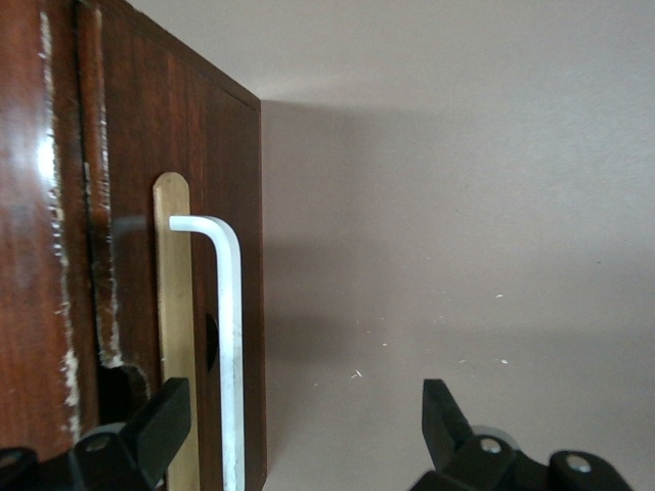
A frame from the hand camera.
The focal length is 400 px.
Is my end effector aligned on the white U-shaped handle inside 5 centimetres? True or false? false
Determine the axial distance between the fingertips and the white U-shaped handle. The white U-shaped handle: 2.8 centimetres.
